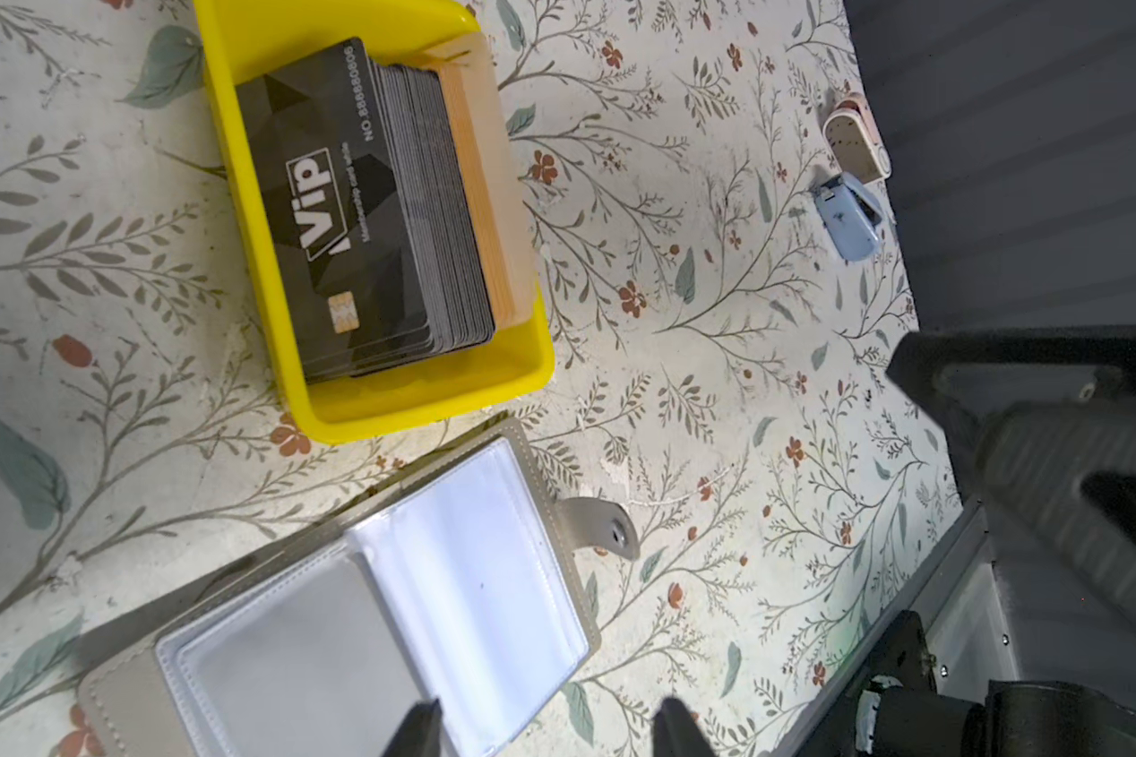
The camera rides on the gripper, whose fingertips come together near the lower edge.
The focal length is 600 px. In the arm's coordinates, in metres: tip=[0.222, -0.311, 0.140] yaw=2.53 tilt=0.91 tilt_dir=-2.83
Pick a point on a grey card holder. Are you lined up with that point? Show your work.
Grey card holder: at (336, 671)
Going straight down, the gripper lands at: (302, 642)
Offset right in the picture ≈ 0.011 m
Offset up in the picture ≈ -0.009 m
Picture right, in the arm's axes = (cos(yaw), sin(yaw)) = (cos(2.53), sin(2.53)) = (-0.819, 0.574)
Picture up, in the arm's axes = (-sin(yaw), cos(yaw)) = (-0.574, -0.819)
Move = offset right × picture right + offset up × picture up = 0.011 × (-0.819, 0.574) + (-0.009) × (-0.574, -0.819) = (-0.004, 0.014) m
New position = tip + move = (0.222, -0.311) + (-0.004, 0.014) = (0.218, -0.297) m
Length of the move = √((-0.004)² + 0.014²) = 0.015 m
Lined up (within 0.02 m)? 0.015 < 0.02, so yes
